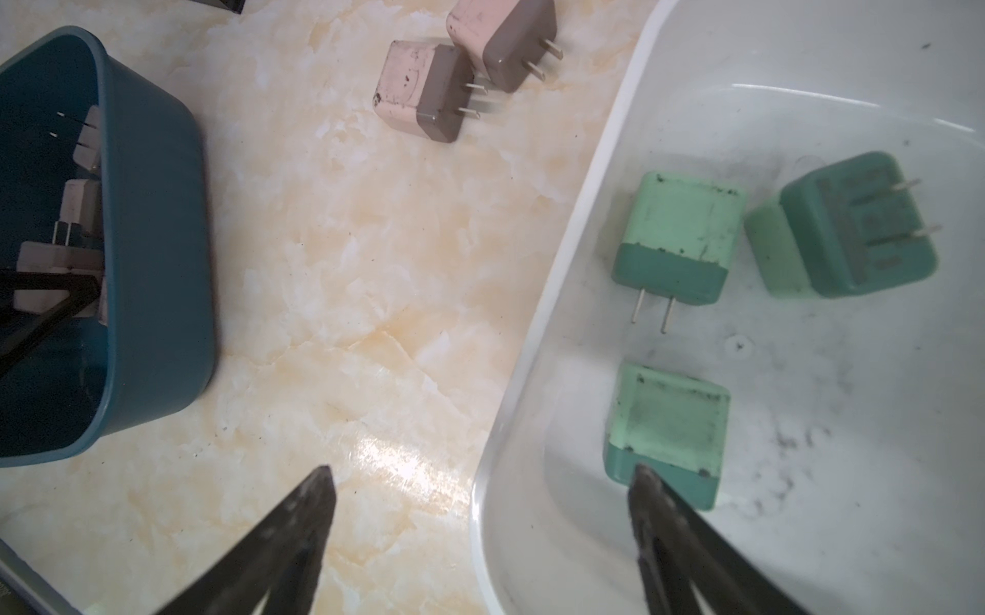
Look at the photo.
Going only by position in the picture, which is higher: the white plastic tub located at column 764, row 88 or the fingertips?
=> The white plastic tub located at column 764, row 88 is higher in the picture.
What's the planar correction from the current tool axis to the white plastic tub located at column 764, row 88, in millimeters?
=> The gripper should go 132 mm right and 100 mm up.
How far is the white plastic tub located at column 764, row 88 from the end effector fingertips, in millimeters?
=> 208 mm away.
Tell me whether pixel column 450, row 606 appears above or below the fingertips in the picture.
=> In the picture, pixel column 450, row 606 is below the fingertips.
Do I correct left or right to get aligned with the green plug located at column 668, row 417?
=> Looks like right.
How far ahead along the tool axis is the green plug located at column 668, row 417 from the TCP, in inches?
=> About 1.7 in.
